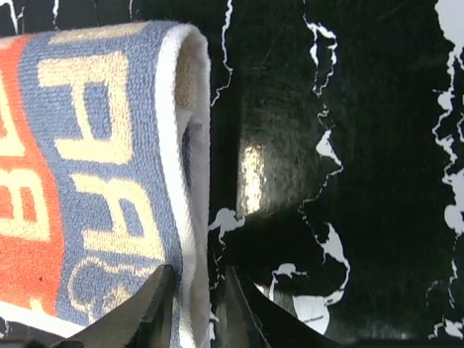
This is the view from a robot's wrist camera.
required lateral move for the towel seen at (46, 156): Left.
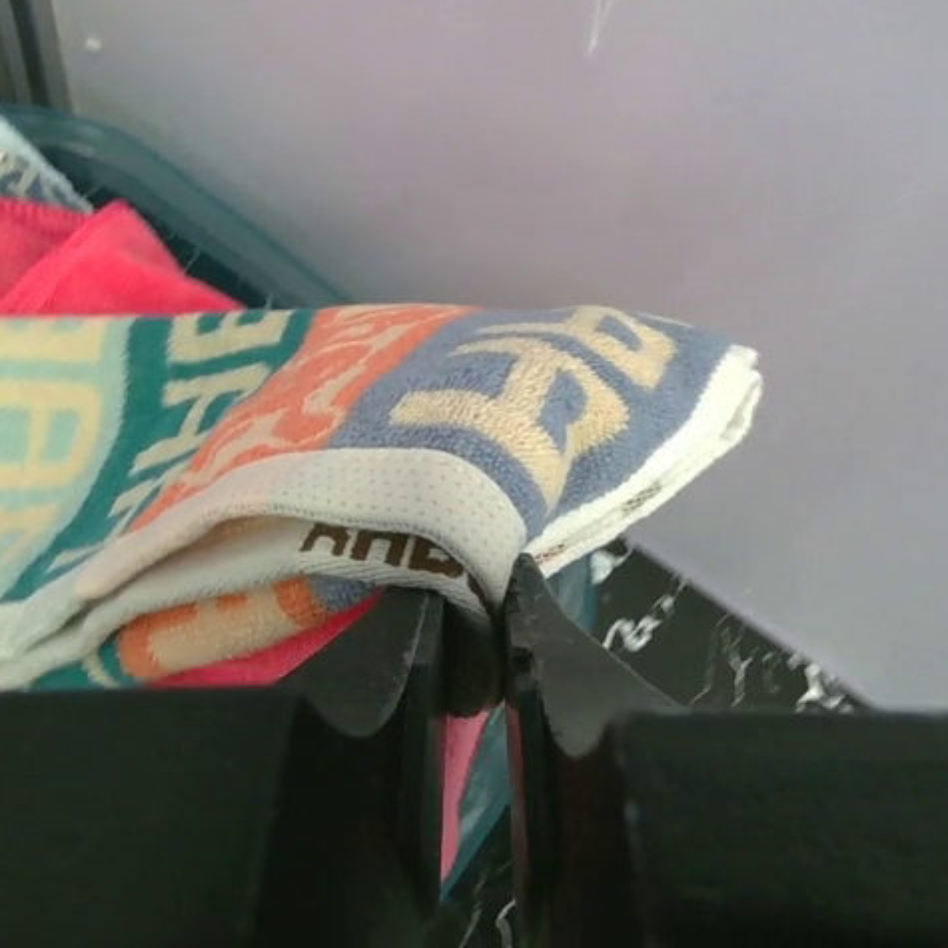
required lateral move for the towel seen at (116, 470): Left.
